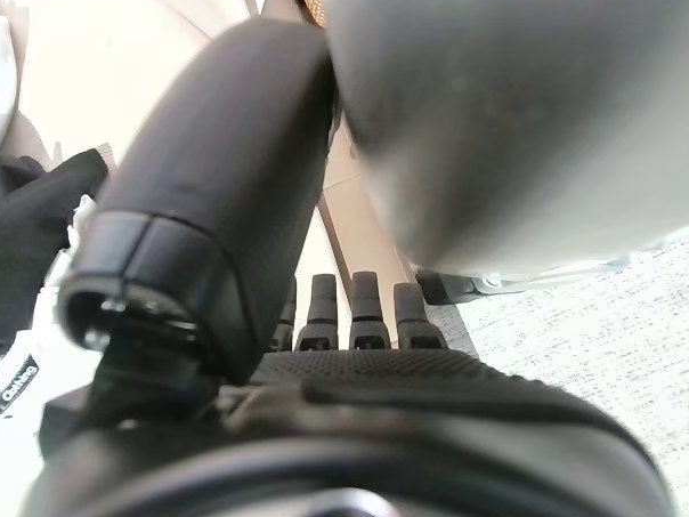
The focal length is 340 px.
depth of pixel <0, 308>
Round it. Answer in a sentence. Along the camera's viewing axis, pixel <0, 308> is 10 inches out.
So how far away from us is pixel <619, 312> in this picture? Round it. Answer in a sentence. From the lens, pixel <619, 312> is about 23 inches away.
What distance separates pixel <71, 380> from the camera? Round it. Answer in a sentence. The depth of pixel <71, 380> is 10 inches.
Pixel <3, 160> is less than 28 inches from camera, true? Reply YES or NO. YES
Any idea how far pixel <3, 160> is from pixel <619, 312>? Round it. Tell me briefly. Straight-line distance, pixel <3, 160> to pixel <619, 312>: 32 inches.
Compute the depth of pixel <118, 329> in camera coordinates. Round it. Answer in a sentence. Seen from the camera, pixel <118, 329> lies at a depth of 2 inches.
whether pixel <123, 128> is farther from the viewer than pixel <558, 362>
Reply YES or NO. NO
